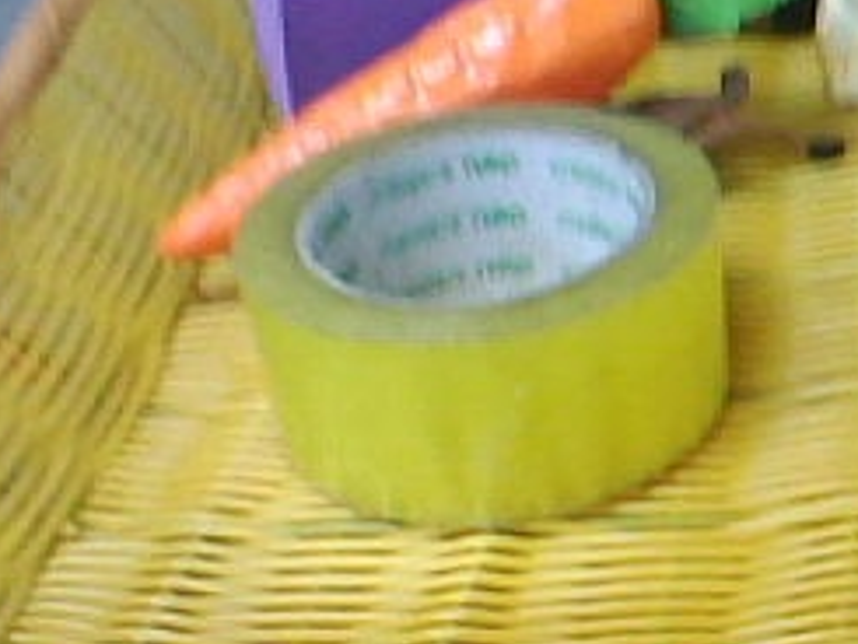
If you read the image row by row starting at the top edge, which of the carrot or the yellow tape roll comes up first? -> the carrot
Suppose the image is cut down the middle and the two halves trade places. Would the carrot then sit in the left-hand half? -> yes
In a top-to-bottom list of what's in the photo, would the yellow tape roll be placed after the carrot? -> yes
